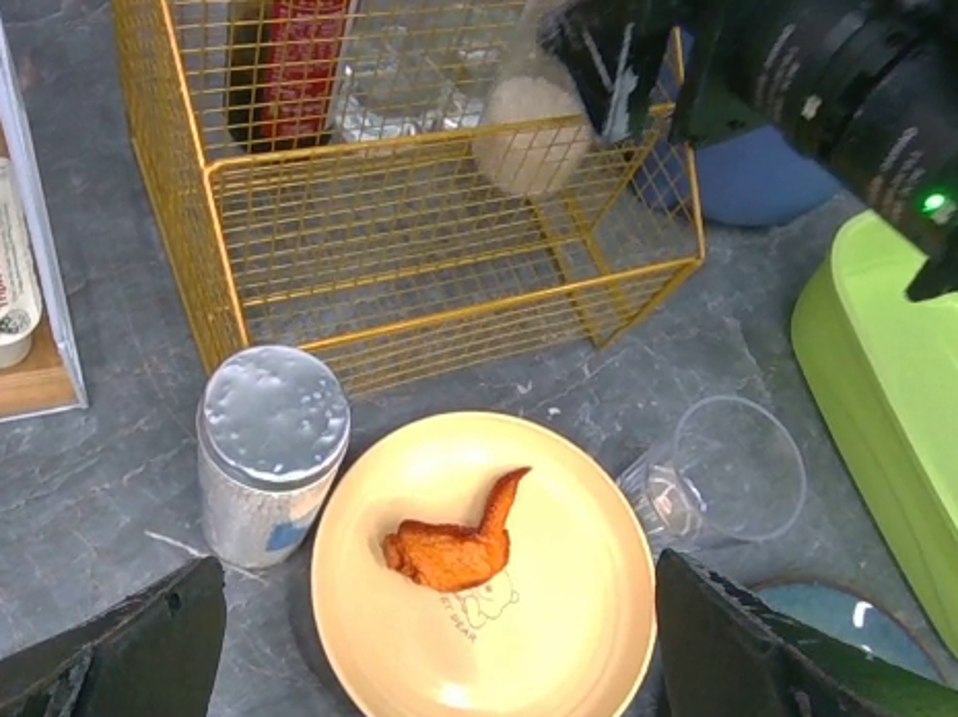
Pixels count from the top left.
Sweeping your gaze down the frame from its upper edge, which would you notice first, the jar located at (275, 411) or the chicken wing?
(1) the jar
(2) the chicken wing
1
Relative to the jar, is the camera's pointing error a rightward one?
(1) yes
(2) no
1
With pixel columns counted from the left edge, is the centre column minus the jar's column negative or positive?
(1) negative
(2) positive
2
